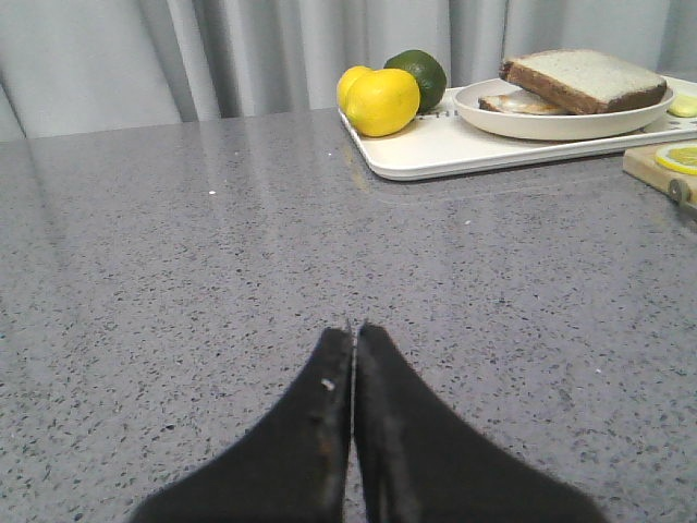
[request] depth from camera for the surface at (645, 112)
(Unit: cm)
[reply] Approximately 44.2 cm.
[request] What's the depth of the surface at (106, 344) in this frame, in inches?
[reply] About 10.2 in from the camera.
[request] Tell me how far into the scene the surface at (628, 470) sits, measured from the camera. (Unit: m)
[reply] Around 0.173 m.
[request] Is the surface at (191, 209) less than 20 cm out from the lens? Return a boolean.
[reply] False
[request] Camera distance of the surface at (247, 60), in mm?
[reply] 667 mm or so.
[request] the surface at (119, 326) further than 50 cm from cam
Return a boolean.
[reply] False
